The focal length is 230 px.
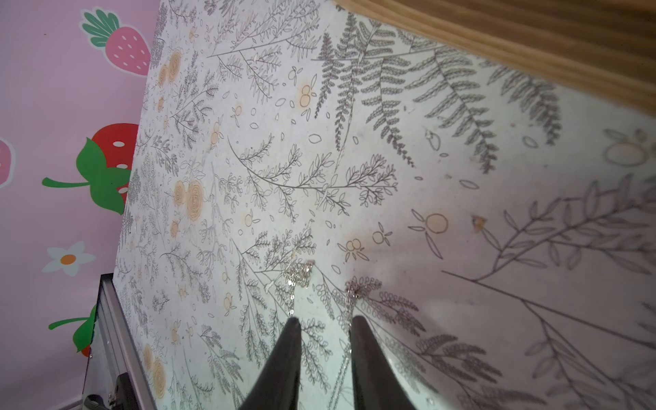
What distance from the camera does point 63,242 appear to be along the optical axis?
1.317 ft

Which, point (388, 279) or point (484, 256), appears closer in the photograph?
point (484, 256)

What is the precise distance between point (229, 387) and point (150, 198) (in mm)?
260

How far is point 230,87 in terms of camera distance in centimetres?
21.1

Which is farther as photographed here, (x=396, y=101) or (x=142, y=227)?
(x=142, y=227)

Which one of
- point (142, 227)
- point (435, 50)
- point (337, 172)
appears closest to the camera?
point (435, 50)

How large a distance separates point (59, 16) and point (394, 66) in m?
0.496

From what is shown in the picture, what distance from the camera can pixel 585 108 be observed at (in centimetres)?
7.5

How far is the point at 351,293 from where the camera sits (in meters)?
0.122

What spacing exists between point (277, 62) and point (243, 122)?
5.3 centimetres

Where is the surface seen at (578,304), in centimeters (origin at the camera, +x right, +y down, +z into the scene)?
(8.1, 3.1, 7.3)

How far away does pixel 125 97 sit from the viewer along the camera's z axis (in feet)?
1.324

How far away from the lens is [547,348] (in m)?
0.077

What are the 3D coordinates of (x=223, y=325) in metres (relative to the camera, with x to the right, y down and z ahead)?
(-0.084, 0.098, 0.193)

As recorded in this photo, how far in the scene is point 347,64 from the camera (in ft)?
0.437

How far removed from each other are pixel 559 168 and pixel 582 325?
47 millimetres

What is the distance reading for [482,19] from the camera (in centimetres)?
9.3

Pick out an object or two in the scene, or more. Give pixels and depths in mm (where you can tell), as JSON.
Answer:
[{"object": "desk", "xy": [462, 213], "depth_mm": 94}, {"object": "necklace", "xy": [300, 275]}]
